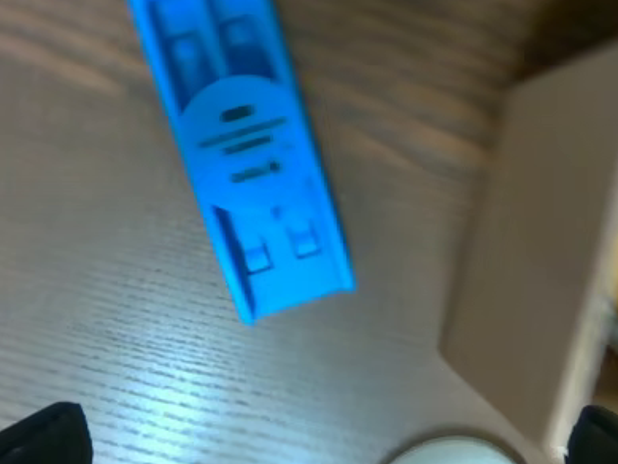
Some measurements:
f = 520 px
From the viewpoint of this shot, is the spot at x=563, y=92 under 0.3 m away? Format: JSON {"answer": true}
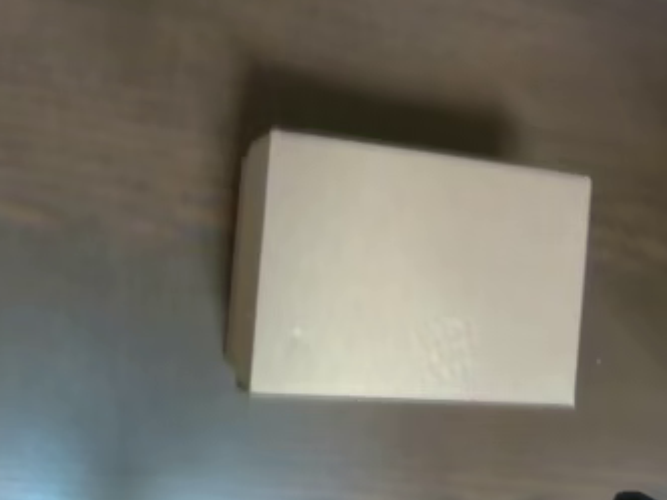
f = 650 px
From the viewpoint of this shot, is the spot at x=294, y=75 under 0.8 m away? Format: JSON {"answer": true}
